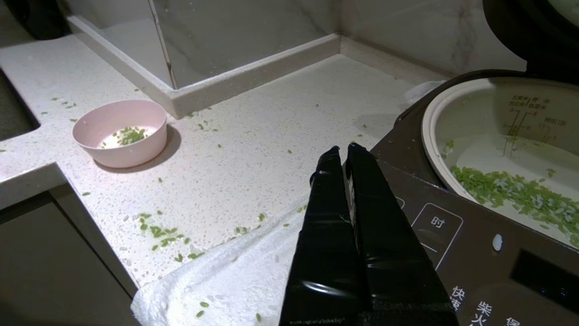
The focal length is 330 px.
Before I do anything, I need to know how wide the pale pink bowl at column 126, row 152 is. ~4.7 in
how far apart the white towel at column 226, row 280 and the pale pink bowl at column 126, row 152 ~8.9 in
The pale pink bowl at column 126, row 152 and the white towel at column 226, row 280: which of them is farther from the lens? the pale pink bowl
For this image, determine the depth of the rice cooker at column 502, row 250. ~5.5 in
